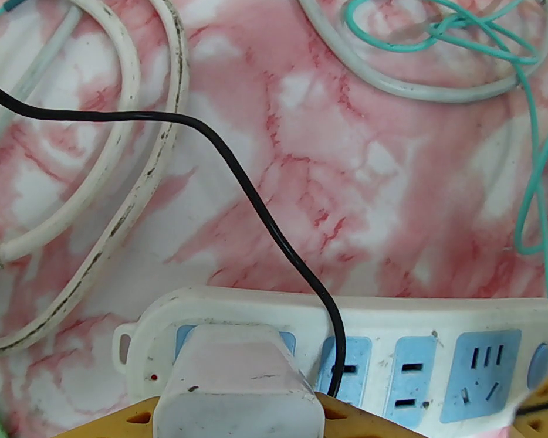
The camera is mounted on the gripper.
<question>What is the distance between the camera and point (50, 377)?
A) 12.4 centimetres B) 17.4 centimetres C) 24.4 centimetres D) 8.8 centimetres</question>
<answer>A</answer>
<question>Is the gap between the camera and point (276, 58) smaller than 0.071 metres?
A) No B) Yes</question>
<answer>A</answer>
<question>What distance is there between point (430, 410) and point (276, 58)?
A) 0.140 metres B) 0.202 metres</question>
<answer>A</answer>
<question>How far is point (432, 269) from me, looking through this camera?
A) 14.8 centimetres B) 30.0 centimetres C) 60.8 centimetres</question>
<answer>A</answer>
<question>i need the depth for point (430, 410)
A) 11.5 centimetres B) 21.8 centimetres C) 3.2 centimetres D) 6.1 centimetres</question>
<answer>A</answer>
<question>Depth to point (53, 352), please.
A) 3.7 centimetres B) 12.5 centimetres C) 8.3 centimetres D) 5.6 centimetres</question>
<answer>B</answer>
